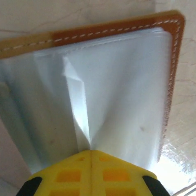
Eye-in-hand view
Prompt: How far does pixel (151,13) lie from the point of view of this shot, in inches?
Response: Roughly 2.9in.

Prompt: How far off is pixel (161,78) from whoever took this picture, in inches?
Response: Around 3.5in.

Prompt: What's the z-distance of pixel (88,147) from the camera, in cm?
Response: I'd estimate 8.7cm.

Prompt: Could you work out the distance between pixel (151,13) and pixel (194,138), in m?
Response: Roughly 0.126m in a straight line.

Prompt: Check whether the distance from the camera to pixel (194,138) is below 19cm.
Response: Yep.

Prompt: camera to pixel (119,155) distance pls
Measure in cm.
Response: I'd say 10.1cm.

